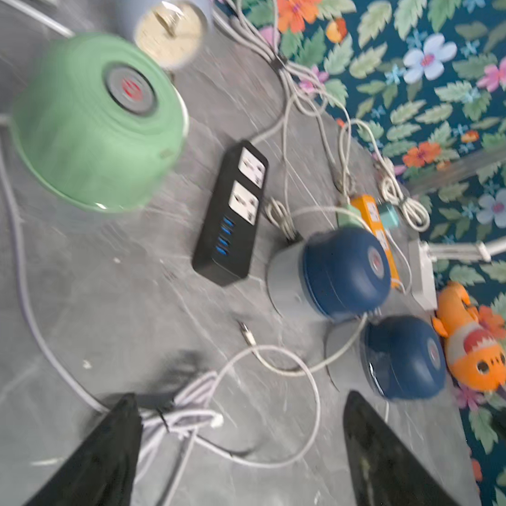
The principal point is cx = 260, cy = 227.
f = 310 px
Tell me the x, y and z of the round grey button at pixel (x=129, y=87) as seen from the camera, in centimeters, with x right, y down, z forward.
(-6.2, -7.1, 16.1)

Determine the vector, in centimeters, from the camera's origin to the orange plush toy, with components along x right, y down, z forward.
(45.3, 22.6, 61.2)

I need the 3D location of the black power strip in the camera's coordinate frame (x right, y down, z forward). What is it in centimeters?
(-2.2, 1.4, 28.5)

